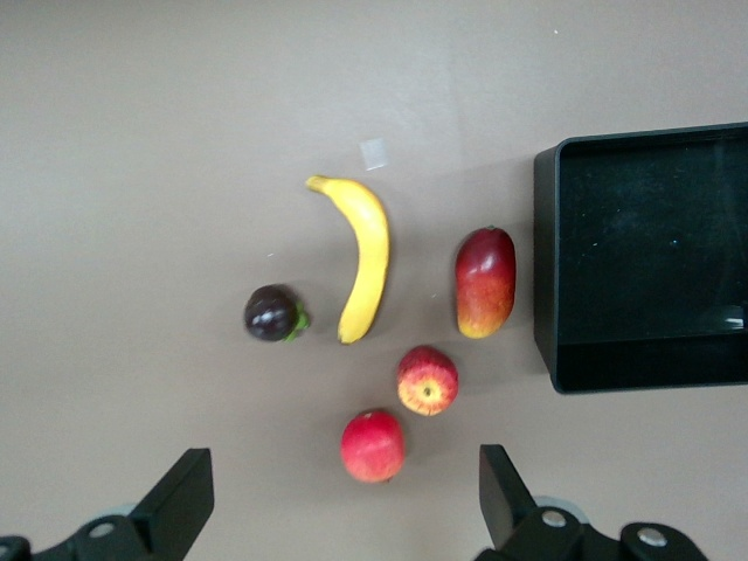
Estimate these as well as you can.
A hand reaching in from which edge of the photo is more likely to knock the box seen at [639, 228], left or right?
right
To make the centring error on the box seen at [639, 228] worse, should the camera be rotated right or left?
left
